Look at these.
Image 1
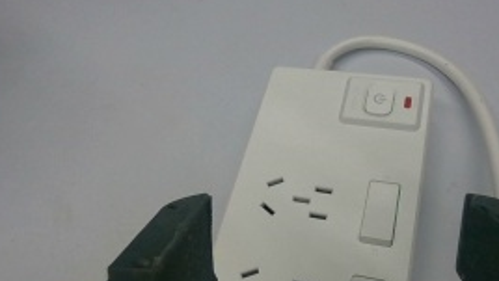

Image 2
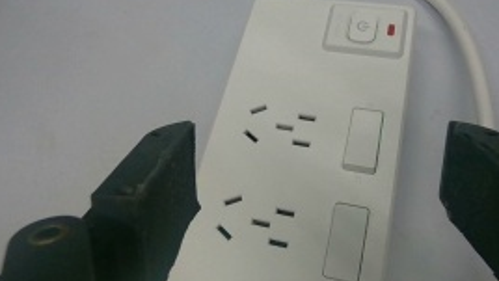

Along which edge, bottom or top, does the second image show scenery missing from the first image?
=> bottom
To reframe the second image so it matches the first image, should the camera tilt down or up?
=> up
